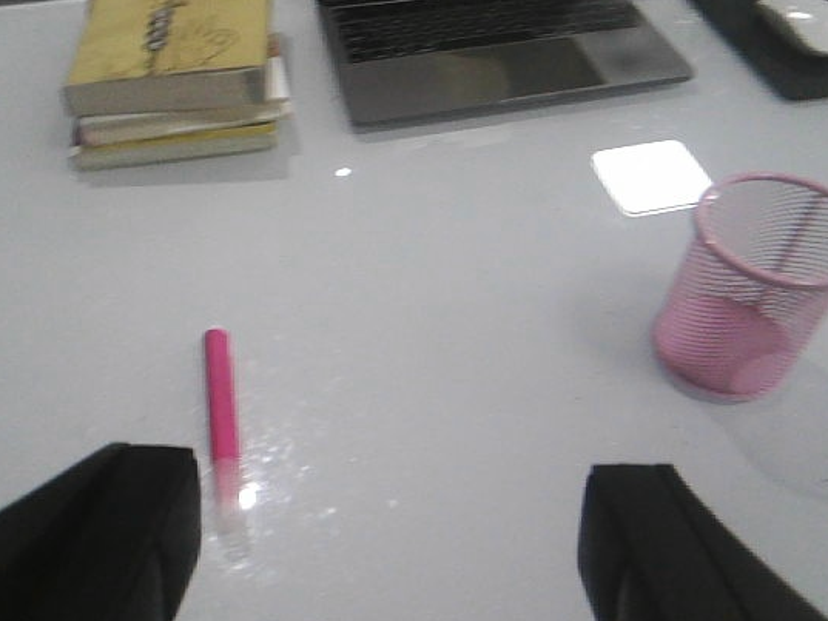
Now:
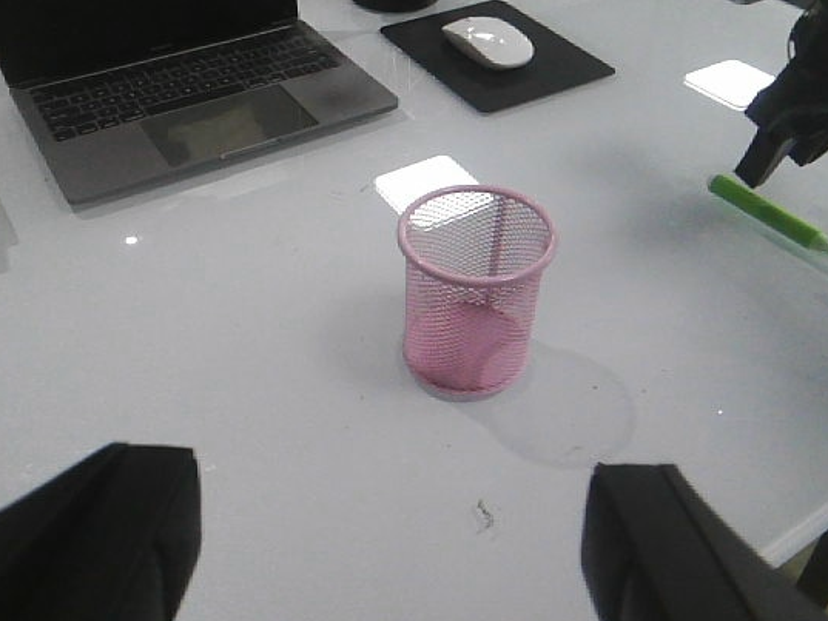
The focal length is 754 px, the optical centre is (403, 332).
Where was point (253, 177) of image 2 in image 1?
[527, 128]
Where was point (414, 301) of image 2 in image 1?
[687, 285]
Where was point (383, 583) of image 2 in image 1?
hidden
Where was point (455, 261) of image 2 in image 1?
[737, 253]
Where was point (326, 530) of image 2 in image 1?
[542, 492]
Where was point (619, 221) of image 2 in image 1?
out of view
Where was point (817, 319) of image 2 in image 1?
out of view
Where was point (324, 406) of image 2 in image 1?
[561, 370]
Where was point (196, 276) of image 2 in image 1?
[456, 215]
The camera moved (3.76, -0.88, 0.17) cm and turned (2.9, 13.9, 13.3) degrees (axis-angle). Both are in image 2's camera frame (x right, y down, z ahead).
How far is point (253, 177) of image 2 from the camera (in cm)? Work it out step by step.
Same point in image 1: (527, 128)
Lens distortion: small
Corrected for the turn = (527, 128) rotated by (-2.9, -13.9, -13.3) degrees = (299, 167)
Shift in x = 299 - 253 = 46 px
Pixels from centre = 299 - 403 = -104 px
Depth = (focal length * move right - pixels from centre * move ahead) / shift = (754 * 3.76 - (-104) * 0.17) / 46 = (2835.04 - (-17.68)) / 46 = 2852.72 / 46 = 62.0 cm
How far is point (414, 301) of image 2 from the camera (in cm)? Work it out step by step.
Same point in image 1: (687, 285)
Lens distortion: small
Corrected for the turn = (687, 285) rotated by (-2.9, -13.9, -13.3) degrees = (480, 285)
Shift in x = 480 - 414 = 66 px
Pixels from centre = 480 - 403 = 77 px
Depth = (focal length * move right - pixels from centre * move ahead) / shift = (754 * 3.76 - 77 * 0.17) / 66 = (2835.04 - 13.09) / 66 = 2821.95 / 66 = 42.8 cm
